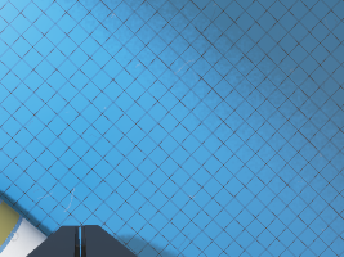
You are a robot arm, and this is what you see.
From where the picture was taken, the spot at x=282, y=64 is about 188 millimeters away.
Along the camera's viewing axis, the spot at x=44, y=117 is 152 millimeters out.
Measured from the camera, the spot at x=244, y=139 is 189 millimeters away.
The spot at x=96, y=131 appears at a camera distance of 163 millimeters.
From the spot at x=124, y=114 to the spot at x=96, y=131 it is 18 millimeters.
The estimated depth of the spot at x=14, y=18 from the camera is 138 millimeters.
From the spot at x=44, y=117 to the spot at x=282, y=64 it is 132 millimeters.
